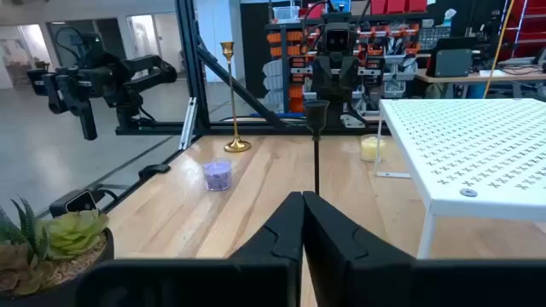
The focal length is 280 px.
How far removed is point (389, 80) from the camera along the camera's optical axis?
83.98 inches

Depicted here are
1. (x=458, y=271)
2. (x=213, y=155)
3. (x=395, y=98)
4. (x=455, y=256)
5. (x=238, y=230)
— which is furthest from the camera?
(x=395, y=98)

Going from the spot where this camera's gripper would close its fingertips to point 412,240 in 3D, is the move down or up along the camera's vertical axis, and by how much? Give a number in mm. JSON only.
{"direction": "down", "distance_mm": 87}

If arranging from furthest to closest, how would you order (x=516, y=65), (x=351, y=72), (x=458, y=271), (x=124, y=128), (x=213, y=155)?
(x=516, y=65) → (x=124, y=128) → (x=213, y=155) → (x=351, y=72) → (x=458, y=271)

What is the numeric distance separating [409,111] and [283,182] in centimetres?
23.5

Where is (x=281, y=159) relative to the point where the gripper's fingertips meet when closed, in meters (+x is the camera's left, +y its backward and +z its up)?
(-0.003, -0.495, 0.010)

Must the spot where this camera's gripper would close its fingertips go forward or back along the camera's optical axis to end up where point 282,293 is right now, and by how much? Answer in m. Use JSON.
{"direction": "back", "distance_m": 0.073}

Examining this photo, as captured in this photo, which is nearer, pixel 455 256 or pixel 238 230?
pixel 455 256

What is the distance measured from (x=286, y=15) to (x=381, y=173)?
2.602 meters

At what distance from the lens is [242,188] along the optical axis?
1.594 feet

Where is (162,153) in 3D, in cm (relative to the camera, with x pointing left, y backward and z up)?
(31.2, -76.6, 0.4)

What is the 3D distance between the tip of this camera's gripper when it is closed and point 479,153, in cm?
21.7

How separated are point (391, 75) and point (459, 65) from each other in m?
0.453

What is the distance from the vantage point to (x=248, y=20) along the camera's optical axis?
4.392 meters

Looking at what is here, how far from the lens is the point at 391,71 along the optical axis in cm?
211.2

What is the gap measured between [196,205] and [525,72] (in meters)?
2.569

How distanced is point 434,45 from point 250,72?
298.4cm

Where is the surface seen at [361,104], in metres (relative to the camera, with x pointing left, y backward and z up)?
(-0.713, -2.270, 0.419)

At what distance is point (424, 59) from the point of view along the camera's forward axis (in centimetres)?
222.8

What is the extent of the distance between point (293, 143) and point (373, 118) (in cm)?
27.3

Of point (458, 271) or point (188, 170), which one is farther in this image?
point (188, 170)

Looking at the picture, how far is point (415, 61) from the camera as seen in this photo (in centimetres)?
206.9

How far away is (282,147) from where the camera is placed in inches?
26.15

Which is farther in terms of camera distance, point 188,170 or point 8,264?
point 188,170

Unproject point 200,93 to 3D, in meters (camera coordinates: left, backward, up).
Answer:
(0.198, -0.741, 0.167)

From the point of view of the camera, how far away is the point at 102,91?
0.726 meters

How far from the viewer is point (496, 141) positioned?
26.2 cm
